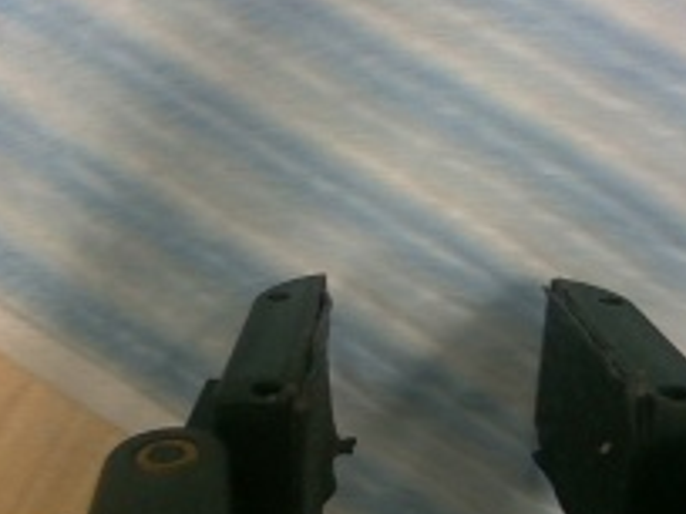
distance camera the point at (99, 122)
4.8in.
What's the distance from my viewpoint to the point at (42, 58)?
4.9in.
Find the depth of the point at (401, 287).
4.6in.
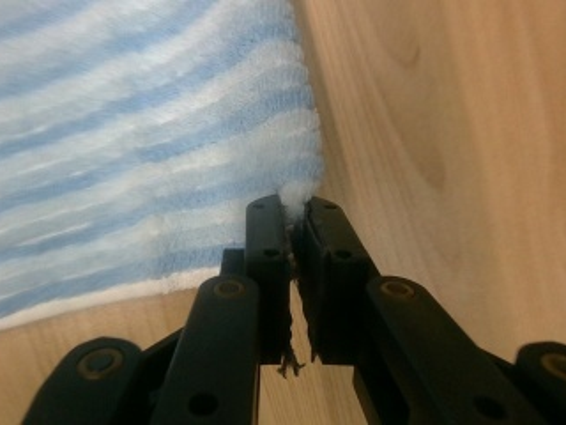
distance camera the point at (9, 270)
5.5in.
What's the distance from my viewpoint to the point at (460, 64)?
6.2in.
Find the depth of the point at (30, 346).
5.7in.
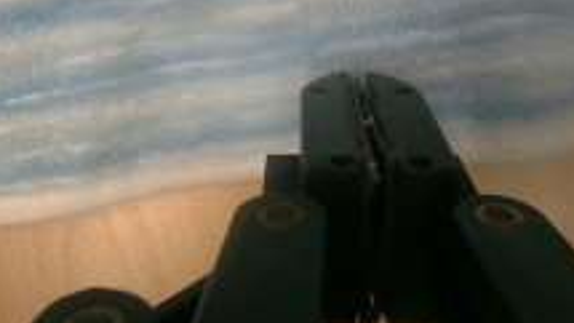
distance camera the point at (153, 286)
5.8in.
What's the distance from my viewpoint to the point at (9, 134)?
5.4in.
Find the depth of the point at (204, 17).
5.2in.
